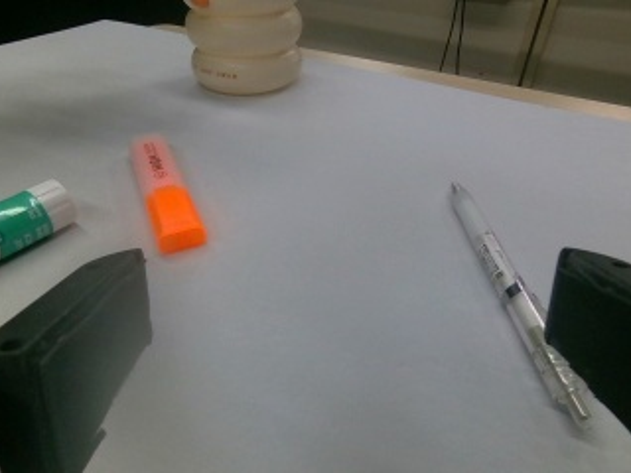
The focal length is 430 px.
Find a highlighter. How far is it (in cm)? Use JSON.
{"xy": [180, 233], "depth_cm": 20.9}
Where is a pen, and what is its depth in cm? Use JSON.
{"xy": [566, 387], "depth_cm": 15.1}
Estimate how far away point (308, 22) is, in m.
1.648
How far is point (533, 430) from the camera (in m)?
0.142
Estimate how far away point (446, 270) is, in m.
0.203
